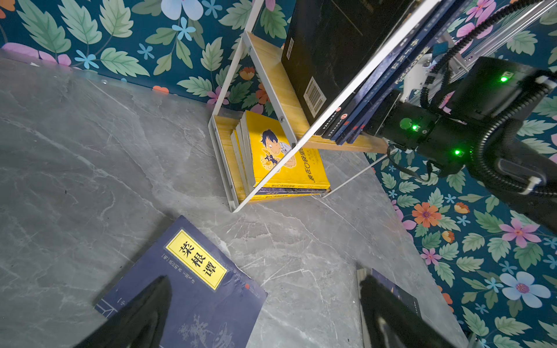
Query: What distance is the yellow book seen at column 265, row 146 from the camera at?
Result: 0.386 meters
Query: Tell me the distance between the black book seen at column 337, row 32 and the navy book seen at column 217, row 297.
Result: 0.347 meters
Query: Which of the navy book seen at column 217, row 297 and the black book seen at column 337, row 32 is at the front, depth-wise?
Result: The black book
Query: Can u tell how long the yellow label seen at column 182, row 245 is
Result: 0.091 meters
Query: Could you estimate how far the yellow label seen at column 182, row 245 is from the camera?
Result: 0.282 meters
